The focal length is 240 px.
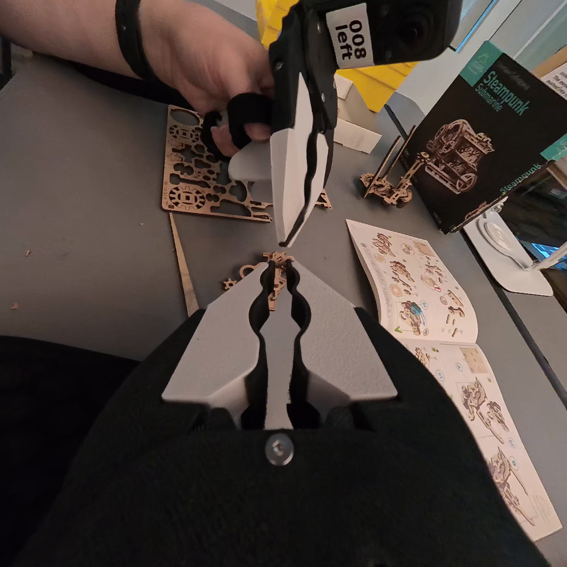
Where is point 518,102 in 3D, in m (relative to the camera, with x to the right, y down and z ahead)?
(0.285, -0.219, 0.289)

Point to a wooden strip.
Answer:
[183,270]

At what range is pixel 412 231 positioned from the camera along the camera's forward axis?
345mm

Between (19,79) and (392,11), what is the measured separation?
315 mm

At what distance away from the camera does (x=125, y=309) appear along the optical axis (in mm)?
156

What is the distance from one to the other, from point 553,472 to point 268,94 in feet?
1.366

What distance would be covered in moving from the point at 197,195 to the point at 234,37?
0.116 meters

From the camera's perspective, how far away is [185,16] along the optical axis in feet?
0.561

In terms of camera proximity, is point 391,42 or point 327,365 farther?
point 391,42

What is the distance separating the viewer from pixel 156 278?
174 mm

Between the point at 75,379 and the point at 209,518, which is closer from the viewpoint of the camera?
the point at 209,518

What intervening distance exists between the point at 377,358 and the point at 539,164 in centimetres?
36.4

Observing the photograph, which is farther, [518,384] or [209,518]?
[518,384]

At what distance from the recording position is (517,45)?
2.188 m

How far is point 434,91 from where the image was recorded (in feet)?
8.888

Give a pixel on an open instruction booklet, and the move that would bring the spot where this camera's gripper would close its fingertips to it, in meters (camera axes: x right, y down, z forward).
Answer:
(429, 291), offset (0.163, 0.022, 0.110)

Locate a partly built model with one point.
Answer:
(389, 184)

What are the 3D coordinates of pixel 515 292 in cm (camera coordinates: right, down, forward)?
(36.0, 1.4, 36.9)

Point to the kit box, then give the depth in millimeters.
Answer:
(490, 138), 314 millimeters

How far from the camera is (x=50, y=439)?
10.3cm

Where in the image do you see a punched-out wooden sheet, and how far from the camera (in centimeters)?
(199, 172), 23.9 centimeters

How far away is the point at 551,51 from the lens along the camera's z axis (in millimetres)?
2281

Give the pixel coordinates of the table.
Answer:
(76, 214)
